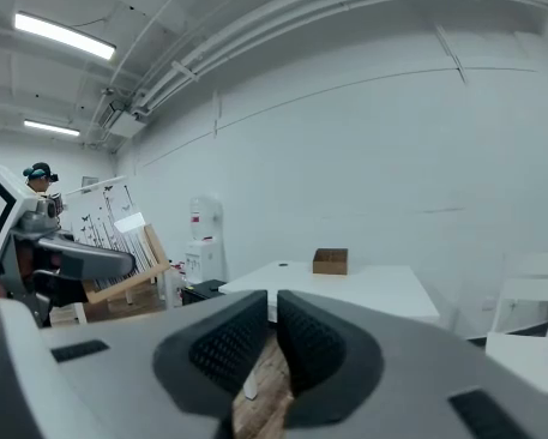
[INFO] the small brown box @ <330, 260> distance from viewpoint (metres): 1.05
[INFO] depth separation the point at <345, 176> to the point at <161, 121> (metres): 1.41
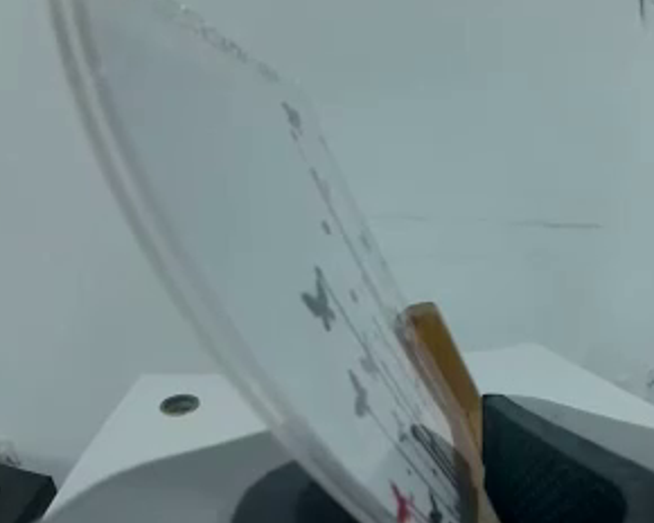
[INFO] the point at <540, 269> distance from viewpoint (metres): 0.95
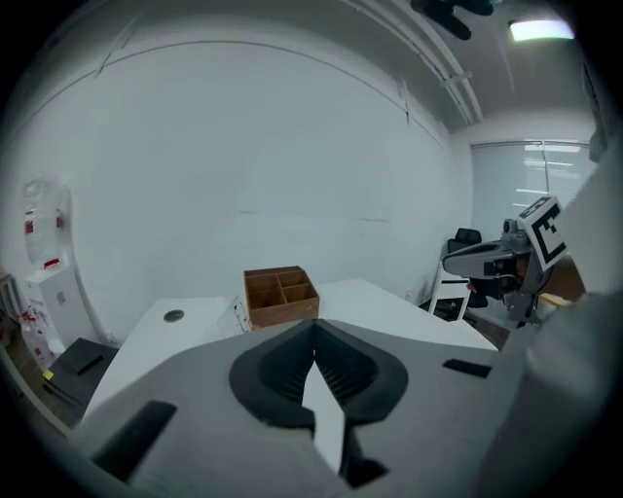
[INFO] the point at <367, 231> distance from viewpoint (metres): 0.97
